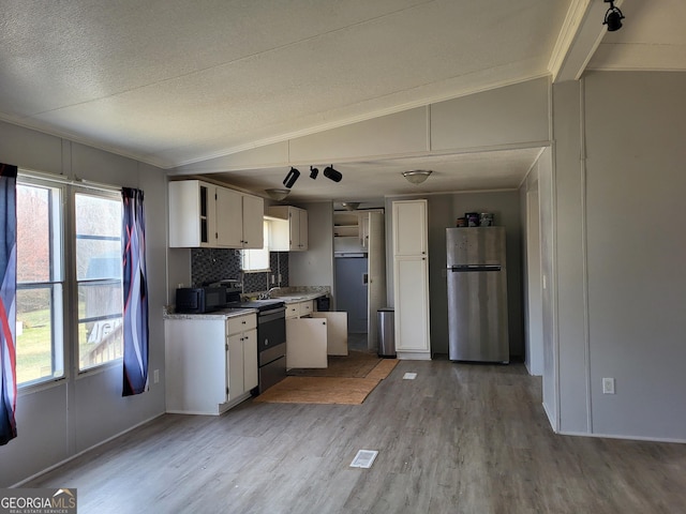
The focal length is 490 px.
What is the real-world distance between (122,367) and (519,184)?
491 centimetres

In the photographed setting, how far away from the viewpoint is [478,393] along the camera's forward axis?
487 cm

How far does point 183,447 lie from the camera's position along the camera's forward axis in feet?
11.9

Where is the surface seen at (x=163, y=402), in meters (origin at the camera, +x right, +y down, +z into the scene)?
(-1.63, 1.32, 4.46)

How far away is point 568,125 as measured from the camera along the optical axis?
12.2ft

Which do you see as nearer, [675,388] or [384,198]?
[675,388]

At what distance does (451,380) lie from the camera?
5406 millimetres

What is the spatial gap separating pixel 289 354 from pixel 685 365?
3.86 meters

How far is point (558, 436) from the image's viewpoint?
12.0 feet

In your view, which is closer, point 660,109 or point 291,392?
point 660,109

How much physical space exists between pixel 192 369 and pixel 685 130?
438 cm

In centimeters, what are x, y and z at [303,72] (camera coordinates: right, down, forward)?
(-25, -116, 309)

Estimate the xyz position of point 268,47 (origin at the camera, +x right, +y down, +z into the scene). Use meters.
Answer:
(-0.41, -1.14, 2.67)

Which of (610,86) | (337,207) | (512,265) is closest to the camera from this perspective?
(610,86)

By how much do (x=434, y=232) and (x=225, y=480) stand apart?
4623mm

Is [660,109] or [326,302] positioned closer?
[660,109]

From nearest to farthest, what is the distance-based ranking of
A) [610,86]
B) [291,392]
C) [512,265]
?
[610,86] < [291,392] < [512,265]

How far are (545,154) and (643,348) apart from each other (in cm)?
166

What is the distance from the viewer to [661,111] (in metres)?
3.59

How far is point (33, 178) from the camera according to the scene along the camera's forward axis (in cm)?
319

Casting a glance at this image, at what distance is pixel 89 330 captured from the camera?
367 centimetres

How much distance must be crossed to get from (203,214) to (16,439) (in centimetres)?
233

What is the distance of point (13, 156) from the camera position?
9.98 ft
